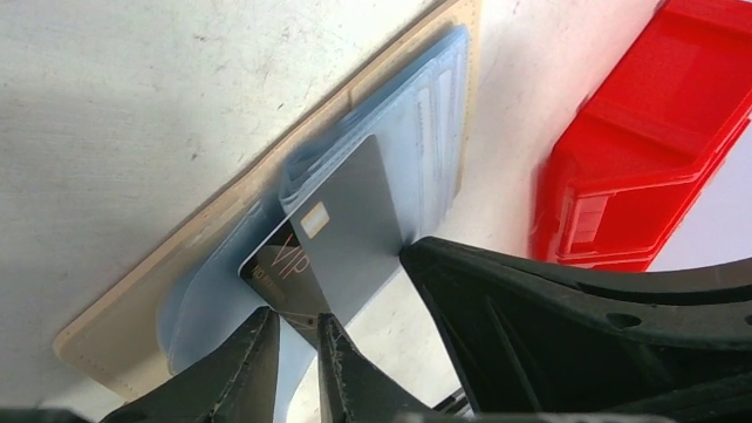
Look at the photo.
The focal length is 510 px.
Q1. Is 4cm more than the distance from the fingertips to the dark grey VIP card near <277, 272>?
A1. yep

